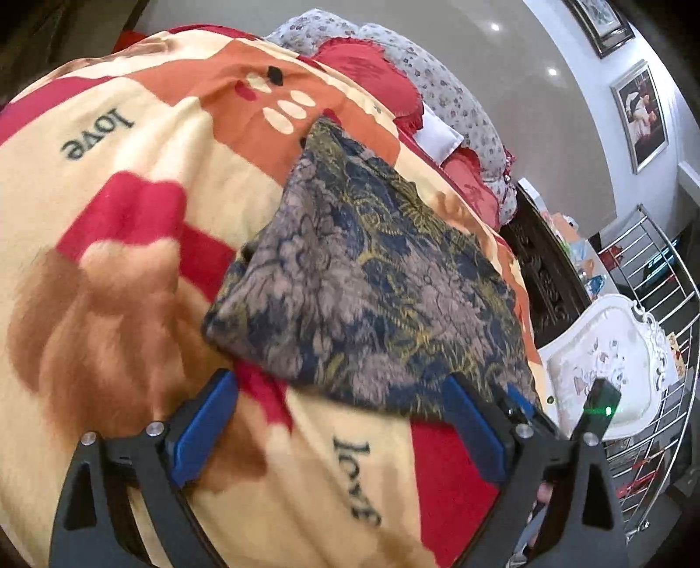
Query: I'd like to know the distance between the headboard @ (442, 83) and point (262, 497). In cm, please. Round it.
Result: Just about 119cm.
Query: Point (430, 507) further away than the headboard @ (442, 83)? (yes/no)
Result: no
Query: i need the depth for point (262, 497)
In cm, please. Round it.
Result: Point (262, 497) sits about 8cm away.
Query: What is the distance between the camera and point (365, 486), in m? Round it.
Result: Depth: 0.12m.
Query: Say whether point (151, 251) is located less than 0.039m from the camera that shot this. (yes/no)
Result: no
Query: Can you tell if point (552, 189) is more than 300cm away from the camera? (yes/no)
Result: no
